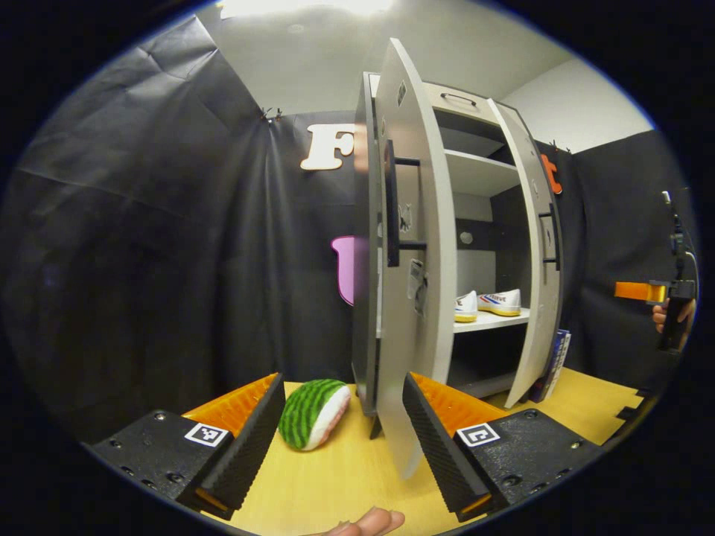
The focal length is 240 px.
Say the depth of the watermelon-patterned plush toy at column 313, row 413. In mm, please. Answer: About 412 millimeters.
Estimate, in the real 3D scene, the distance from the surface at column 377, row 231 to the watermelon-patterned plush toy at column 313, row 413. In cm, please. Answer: About 44.9 centimeters.
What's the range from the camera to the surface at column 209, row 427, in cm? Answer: About 6.0 centimeters.
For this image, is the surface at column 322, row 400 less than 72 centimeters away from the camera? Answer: Yes.
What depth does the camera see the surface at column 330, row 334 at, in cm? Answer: About 90.5 centimeters.
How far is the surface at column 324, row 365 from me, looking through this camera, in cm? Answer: About 90.1 centimeters.
